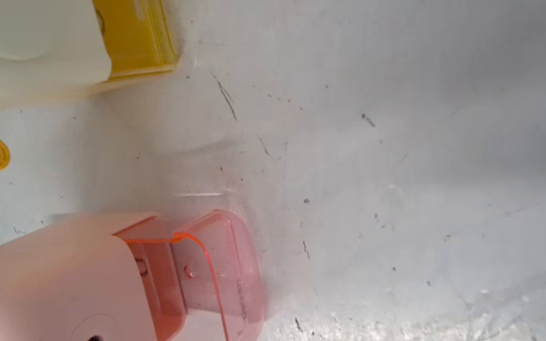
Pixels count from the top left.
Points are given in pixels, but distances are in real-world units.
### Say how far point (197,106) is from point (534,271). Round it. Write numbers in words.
Five inches.

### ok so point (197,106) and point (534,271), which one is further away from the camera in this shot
Point (197,106).

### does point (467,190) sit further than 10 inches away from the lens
No.

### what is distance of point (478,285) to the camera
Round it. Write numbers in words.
Five inches.

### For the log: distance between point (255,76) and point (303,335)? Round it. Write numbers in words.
Four inches.

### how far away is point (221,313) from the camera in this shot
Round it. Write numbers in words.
Seven inches.

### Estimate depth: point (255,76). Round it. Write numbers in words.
Six inches.

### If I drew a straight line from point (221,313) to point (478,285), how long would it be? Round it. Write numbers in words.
Four inches.

